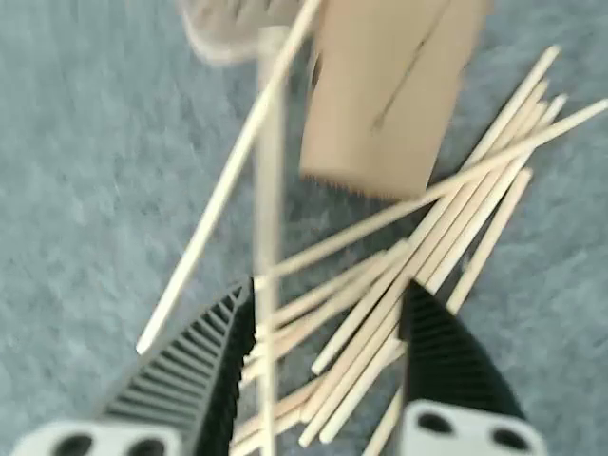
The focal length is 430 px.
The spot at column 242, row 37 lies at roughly 182 mm from the camera.
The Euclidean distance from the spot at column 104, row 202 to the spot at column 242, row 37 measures 91 mm.
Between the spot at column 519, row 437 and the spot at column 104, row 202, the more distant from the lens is the spot at column 104, row 202.
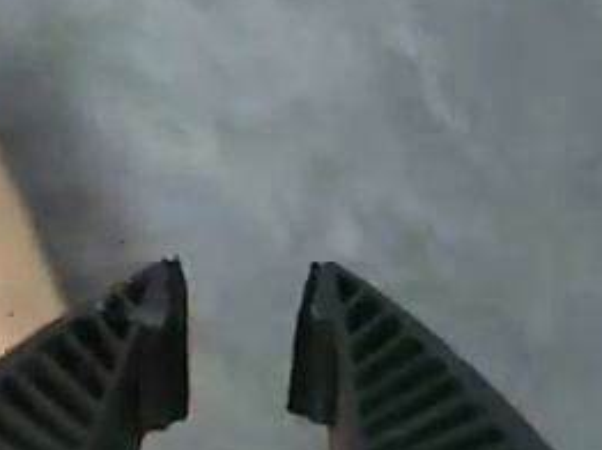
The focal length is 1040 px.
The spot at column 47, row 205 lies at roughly 269 mm from the camera.
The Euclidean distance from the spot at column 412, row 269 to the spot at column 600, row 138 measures 61 mm.
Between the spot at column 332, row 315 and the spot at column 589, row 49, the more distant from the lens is the spot at column 589, row 49.
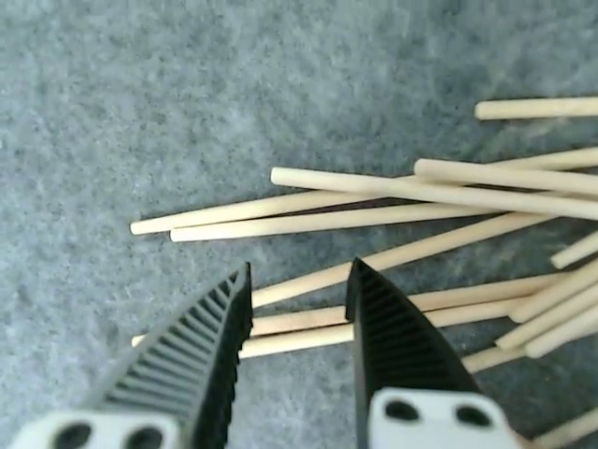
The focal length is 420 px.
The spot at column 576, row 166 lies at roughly 132 mm from the camera.
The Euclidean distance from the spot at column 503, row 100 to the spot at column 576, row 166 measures 31 mm.
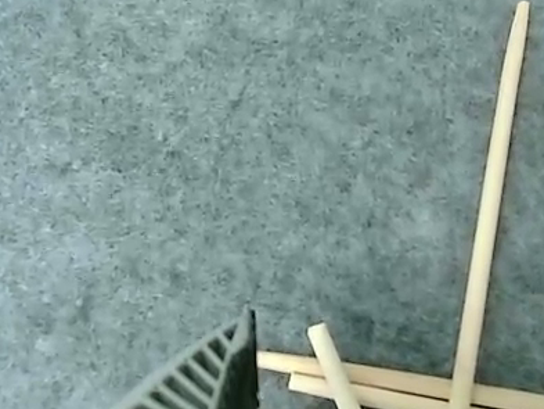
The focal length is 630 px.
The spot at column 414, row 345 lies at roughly 162 mm from the camera.
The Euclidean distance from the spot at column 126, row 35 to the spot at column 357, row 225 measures 79 mm.
